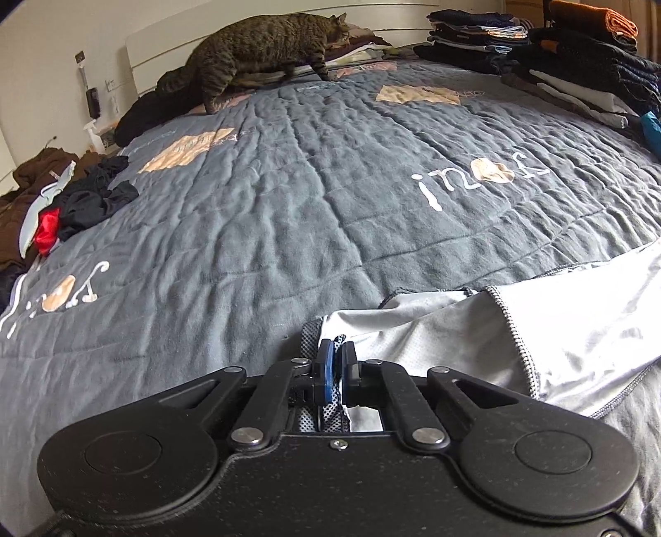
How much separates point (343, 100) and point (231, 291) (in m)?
0.575

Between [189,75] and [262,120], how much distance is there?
685 mm

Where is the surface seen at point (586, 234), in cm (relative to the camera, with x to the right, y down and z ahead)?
(24.6, -3.9, 23.2)

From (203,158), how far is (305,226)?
0.331 m

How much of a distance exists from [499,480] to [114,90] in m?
2.000

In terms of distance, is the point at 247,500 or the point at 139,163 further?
the point at 139,163

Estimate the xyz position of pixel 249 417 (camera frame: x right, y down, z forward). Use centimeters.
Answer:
(-2.1, 3.4, 6.5)

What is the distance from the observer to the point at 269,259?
0.259m

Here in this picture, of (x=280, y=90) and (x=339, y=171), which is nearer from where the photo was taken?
(x=339, y=171)

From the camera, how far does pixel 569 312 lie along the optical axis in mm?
164

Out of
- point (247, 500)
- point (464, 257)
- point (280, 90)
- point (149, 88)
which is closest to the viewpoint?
point (247, 500)

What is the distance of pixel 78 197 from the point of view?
0.383m

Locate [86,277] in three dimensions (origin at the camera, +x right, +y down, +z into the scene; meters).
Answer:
(-0.310, 0.006, 0.287)

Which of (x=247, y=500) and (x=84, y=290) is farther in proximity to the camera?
(x=84, y=290)

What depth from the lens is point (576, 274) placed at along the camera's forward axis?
18.9 cm

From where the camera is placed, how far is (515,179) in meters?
0.310

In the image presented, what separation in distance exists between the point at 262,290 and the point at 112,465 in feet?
0.640

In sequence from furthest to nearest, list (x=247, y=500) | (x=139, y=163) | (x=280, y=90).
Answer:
(x=280, y=90), (x=139, y=163), (x=247, y=500)

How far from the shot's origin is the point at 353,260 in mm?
247

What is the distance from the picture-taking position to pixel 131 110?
3.124ft

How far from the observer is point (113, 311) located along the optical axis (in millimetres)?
240

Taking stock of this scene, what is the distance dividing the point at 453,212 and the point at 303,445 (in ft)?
0.868

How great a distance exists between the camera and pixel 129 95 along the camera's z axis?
1200 millimetres
